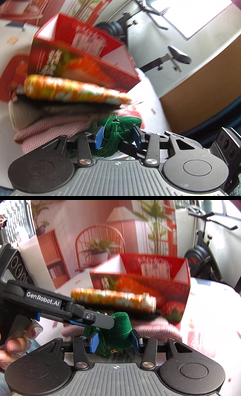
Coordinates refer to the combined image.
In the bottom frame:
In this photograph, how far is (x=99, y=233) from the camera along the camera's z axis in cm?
77.1

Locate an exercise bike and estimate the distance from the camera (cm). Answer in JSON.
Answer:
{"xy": [203, 257], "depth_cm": 75.1}

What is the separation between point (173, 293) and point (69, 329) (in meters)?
0.270

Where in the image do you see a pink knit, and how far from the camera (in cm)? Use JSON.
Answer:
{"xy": [158, 325], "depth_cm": 21.1}

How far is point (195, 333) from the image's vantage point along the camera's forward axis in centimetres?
25.3

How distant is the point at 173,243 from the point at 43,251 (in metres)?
1.201

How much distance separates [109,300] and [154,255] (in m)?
0.333

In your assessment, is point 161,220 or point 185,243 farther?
point 185,243

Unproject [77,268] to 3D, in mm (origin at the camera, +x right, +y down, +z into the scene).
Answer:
(-344, -341, 956)

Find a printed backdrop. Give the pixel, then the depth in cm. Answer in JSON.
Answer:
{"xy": [98, 238], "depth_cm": 79.7}

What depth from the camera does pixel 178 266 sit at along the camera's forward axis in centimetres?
39.3

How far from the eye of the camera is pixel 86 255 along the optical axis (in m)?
0.887

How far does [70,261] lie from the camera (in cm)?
90.6

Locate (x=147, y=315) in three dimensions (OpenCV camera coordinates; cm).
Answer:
(6.6, 2.0, 22.6)

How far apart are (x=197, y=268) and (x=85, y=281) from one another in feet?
3.516

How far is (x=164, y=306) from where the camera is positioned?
29.1 centimetres

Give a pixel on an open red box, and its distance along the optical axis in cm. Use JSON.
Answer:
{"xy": [143, 281], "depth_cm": 28.0}

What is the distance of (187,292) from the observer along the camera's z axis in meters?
0.231

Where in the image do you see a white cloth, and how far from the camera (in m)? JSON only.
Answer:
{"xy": [211, 320], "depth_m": 0.266}

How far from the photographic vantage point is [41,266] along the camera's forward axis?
1.154 m

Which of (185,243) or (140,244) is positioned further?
(185,243)

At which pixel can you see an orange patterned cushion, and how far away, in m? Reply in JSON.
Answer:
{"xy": [113, 298], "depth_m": 0.222}
